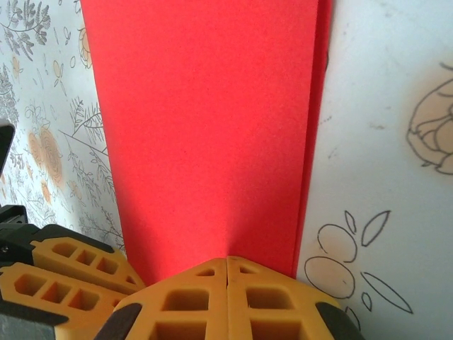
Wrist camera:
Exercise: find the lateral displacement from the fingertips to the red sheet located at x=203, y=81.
0.3 in to the left.
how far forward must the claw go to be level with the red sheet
0.5 in.
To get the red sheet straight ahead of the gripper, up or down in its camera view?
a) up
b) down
a
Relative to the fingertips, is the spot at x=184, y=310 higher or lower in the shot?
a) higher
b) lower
b
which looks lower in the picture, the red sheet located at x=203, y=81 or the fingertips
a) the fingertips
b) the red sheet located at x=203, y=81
a
